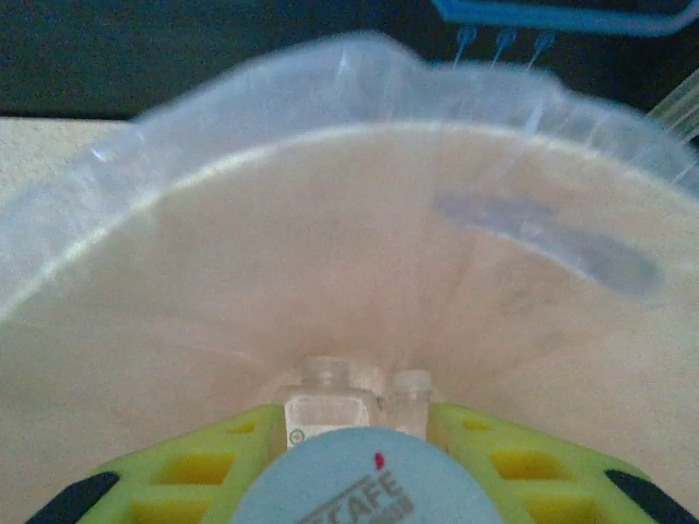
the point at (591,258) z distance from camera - 17.2 centimetres
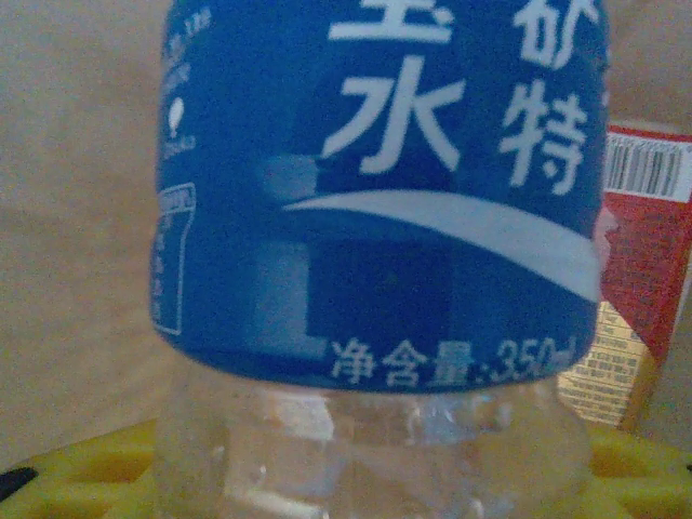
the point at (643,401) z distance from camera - 15.0 centimetres
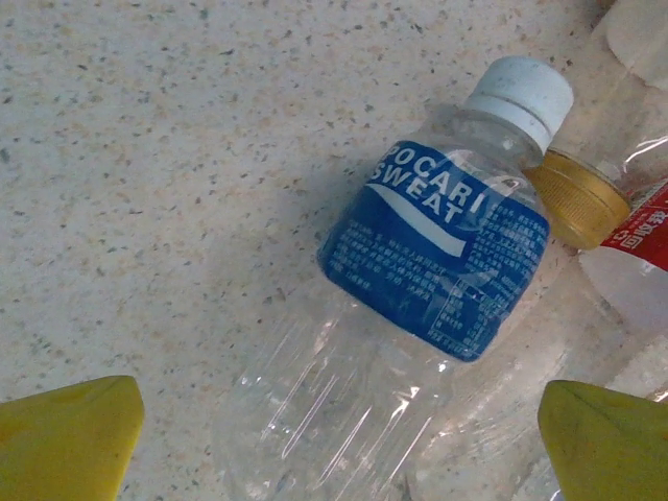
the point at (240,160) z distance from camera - 16.2 centimetres
